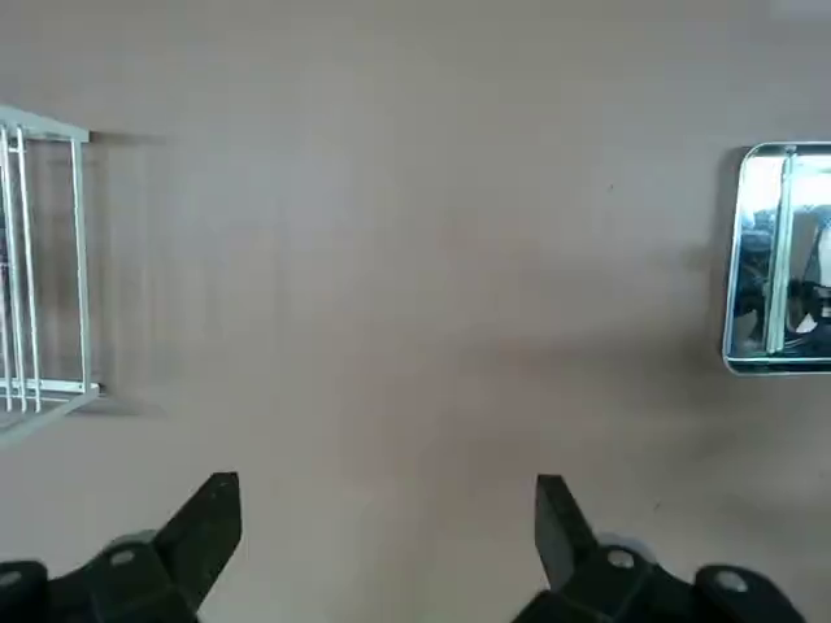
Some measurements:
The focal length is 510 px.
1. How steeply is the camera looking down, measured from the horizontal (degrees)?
Around 81°
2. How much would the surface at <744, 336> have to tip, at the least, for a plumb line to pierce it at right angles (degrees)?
Around 3°
